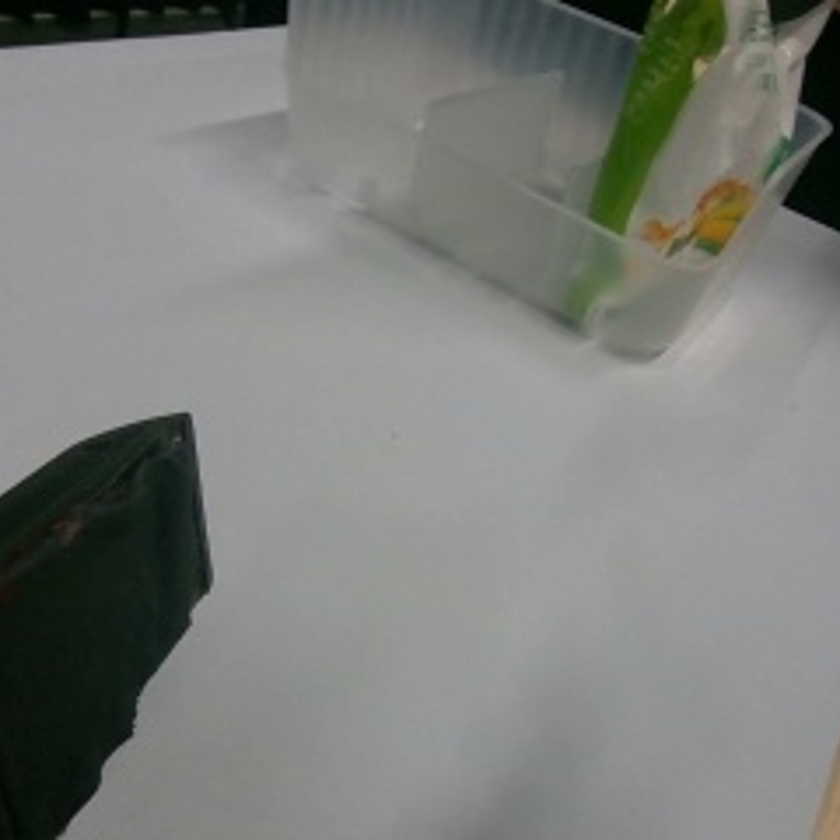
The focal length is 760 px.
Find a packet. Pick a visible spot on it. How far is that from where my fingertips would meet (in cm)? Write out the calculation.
Where the fingertips would meet: at (572, 470), depth ≈ 11.4 cm
Packet: at (701, 138), depth ≈ 30.9 cm
Ahead = object depth - fingertip depth = 30.9 - 11.4 = 19.5 cm
Right of the fingertips ≈ 7.0 cm
Down from the fingertips ≈ -12.3 cm
Total distance = sqrt(ahead^2 + right^2 + down^2) = sqrt(19.5^2 + 7.0^2 + (-12.3)^2) = 24.1 cm
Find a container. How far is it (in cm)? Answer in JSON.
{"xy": [453, 162], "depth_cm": 31.9}
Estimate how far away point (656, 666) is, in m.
0.21
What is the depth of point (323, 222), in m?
0.35
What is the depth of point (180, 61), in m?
0.46
